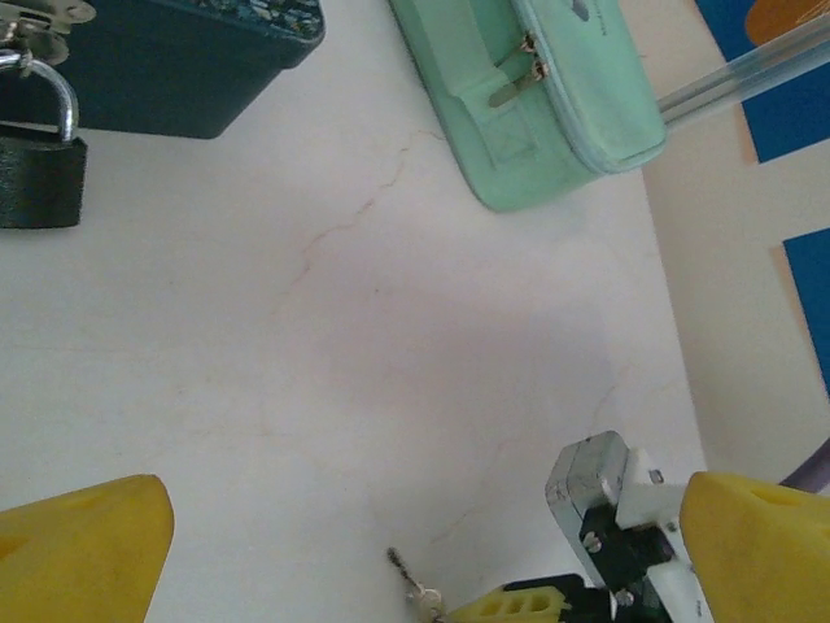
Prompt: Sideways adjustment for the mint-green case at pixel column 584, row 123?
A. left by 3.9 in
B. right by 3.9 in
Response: B

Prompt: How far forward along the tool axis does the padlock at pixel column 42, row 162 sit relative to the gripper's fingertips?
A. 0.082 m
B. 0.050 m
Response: A

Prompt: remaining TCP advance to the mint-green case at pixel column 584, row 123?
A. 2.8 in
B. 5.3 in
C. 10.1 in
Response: C

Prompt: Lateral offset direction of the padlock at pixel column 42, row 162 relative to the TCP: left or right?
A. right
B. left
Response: B

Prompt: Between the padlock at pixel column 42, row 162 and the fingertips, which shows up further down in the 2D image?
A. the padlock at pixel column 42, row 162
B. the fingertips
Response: B

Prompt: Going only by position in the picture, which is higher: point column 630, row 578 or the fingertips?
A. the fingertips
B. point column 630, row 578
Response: A

